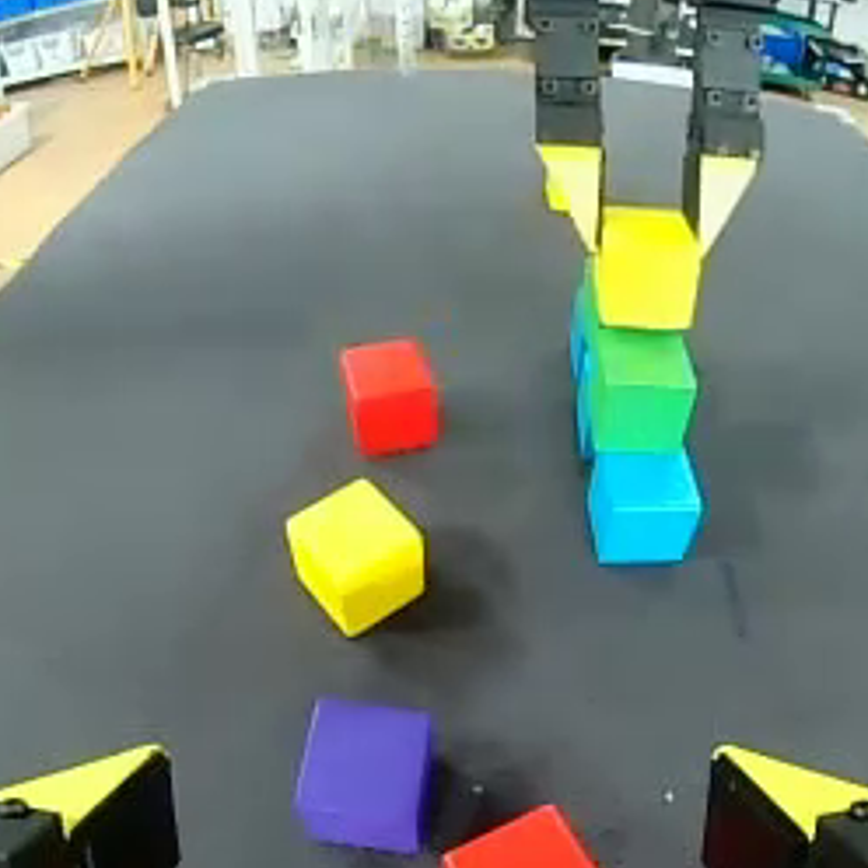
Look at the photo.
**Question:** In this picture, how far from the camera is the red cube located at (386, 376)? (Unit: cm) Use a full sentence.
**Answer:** The depth at the red cube located at (386, 376) is 27.0 cm.

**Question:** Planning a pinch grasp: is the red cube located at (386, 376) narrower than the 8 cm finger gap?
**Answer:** yep

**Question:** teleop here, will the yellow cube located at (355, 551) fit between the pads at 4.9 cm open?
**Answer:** yep

